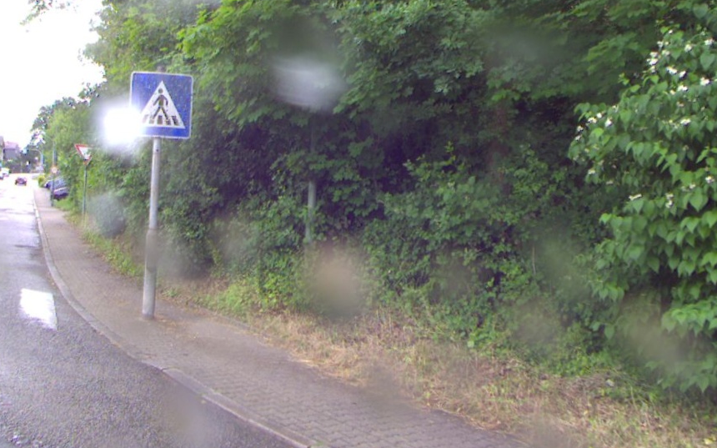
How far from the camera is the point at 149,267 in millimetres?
14881

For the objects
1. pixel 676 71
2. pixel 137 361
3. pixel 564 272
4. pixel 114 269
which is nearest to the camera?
pixel 676 71

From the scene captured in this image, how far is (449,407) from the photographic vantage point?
24.2ft

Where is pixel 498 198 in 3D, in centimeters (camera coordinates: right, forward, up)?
(144, 894, 25)

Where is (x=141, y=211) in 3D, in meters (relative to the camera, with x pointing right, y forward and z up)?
(-4.22, 15.59, 0.23)

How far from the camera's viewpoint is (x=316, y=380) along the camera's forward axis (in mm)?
7962

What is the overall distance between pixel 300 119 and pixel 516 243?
3040 millimetres

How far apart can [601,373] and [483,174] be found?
2902 mm

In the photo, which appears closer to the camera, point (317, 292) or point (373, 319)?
point (373, 319)

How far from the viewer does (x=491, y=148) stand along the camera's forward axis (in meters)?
9.92

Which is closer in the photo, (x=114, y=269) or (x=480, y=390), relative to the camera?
(x=480, y=390)

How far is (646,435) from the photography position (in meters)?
6.69

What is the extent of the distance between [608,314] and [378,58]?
10.6ft

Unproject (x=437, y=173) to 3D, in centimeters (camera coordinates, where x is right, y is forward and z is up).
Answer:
(84, 935, 53)

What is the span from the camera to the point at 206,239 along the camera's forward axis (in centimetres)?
1323

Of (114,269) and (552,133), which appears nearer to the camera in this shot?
(552,133)

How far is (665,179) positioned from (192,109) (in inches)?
245

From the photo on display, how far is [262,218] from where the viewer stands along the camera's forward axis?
470 inches

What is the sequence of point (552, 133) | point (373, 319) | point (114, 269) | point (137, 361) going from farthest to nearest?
point (114, 269), point (552, 133), point (373, 319), point (137, 361)

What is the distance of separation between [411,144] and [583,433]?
6.44 metres

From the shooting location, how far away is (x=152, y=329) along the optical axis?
10064 mm

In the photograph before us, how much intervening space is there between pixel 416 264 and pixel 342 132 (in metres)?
2.13

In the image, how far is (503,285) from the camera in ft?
28.3
